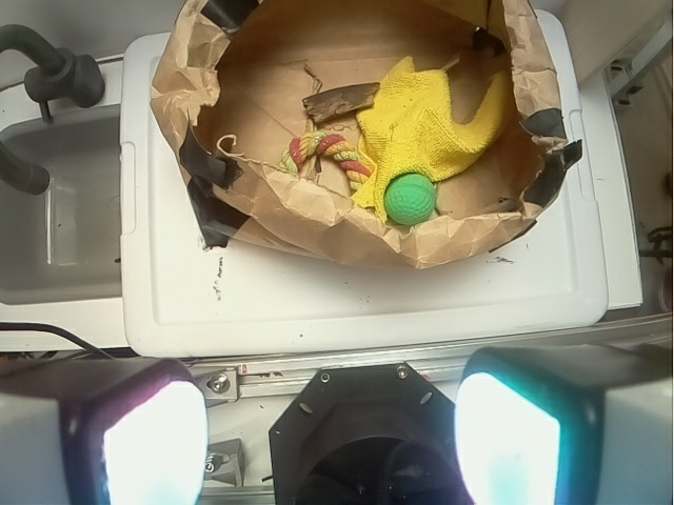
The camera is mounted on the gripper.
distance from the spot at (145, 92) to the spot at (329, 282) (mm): 226
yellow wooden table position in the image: yellow wooden table not found
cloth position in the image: (433, 121)
